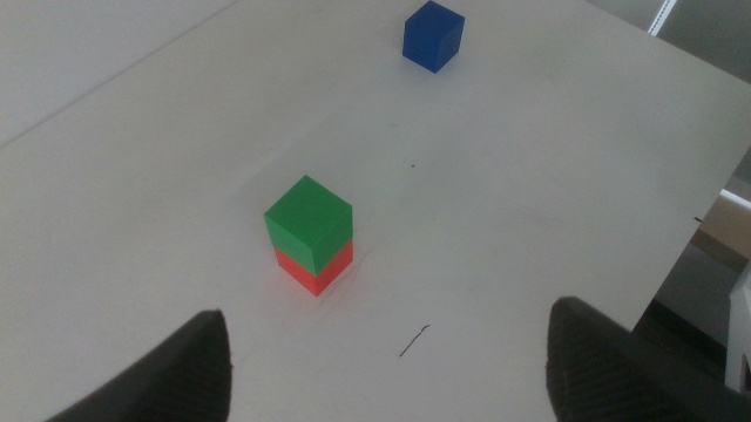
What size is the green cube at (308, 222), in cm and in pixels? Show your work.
Actual size ~ 6.6 cm
Opposite edges: (281, 197), (338, 250)
Apparent size = sqrt((338 - 281)**2 + (250 - 197)**2) = 78 px
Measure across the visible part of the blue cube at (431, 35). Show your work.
Actual size ~ 7.3 cm
Opposite edges: (406, 22), (458, 50)
Apparent size = sqrt((458 - 406)**2 + (50 - 22)**2) = 59 px
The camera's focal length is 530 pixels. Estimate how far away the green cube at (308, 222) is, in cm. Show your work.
Distance = focal length * actual size / apparent size = 530 * 6.6 / 78 = 44.8 cm
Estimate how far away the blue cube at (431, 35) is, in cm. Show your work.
Distance = focal length * actual size / apparent size = 530 * 7.3 / 59 = 65.6 cm
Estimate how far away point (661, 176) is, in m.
0.564
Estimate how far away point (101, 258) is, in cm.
52.9
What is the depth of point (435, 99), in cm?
63.2
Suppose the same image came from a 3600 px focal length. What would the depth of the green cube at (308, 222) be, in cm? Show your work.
Distance = focal length * actual size / apparent size = 3600 * 6.6 / 78 = 304.6 cm
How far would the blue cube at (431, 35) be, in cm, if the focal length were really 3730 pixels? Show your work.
Distance = focal length * actual size / apparent size = 3730 * 7.3 / 59 = 461.5 cm
